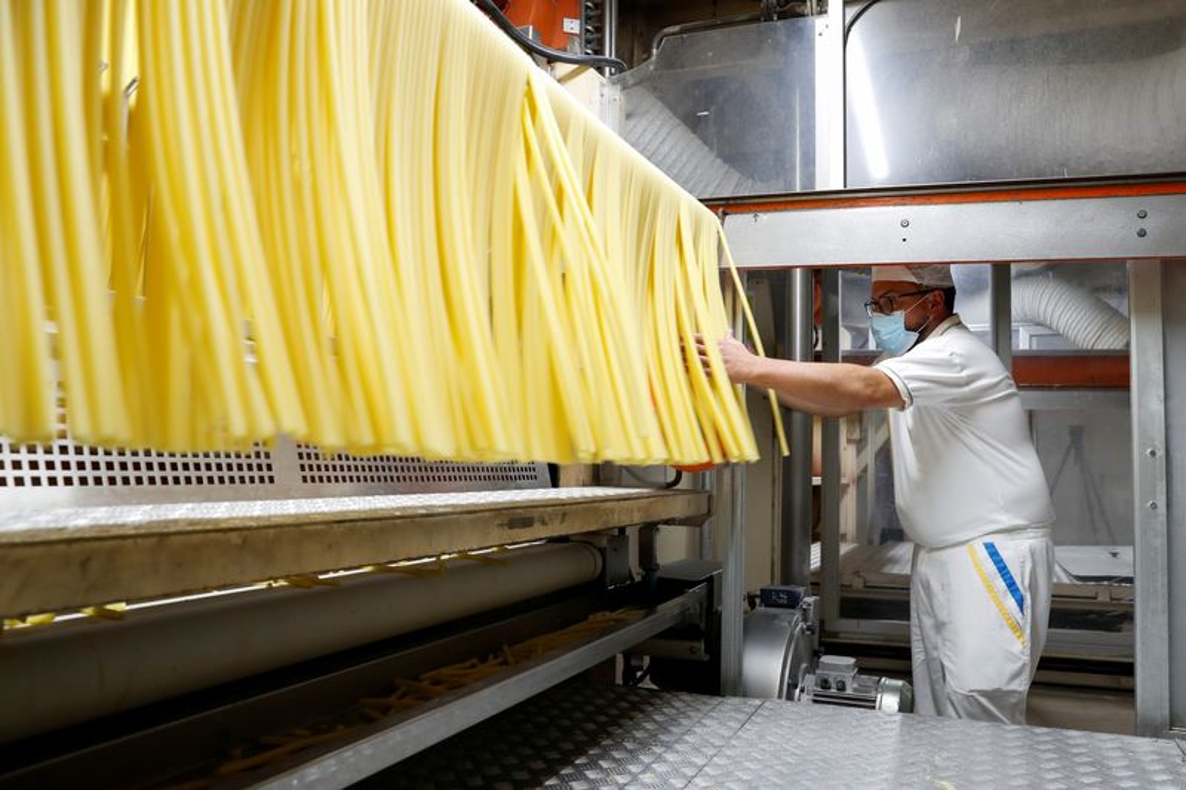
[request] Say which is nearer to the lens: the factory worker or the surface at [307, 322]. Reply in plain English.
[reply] In this photo, of the factory worker and the surface at [307, 322], the one closer to the camera is the surface at [307, 322].
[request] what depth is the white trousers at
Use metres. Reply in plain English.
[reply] The white trousers appears at a camera distance of 4.01 m.
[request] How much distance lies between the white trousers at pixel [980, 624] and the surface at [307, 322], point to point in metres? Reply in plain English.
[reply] Straight-line distance, the white trousers at pixel [980, 624] to the surface at [307, 322]: 2.60 m.
